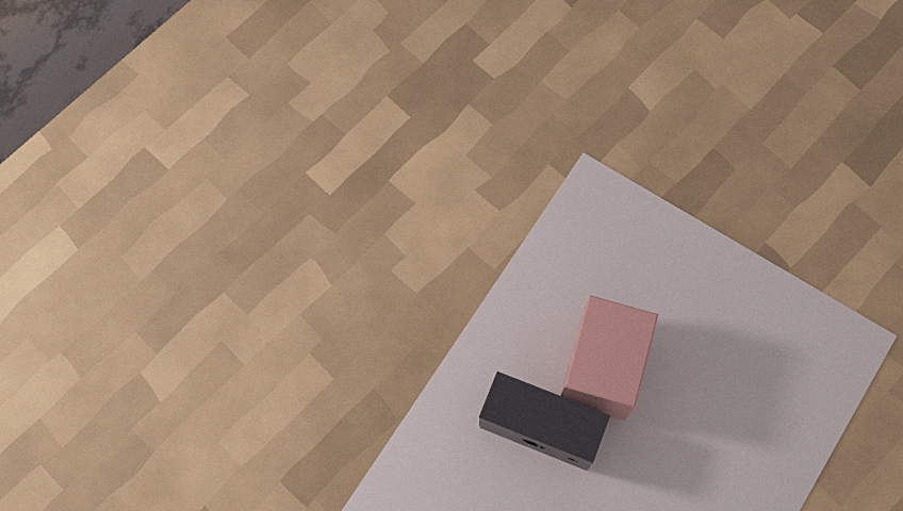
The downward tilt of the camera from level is 72°.
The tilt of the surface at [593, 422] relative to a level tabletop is 0°.
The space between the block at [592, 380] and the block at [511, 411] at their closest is 0.2 inches.
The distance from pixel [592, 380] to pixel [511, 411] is 2.3 inches.
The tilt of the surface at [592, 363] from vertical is 90°.
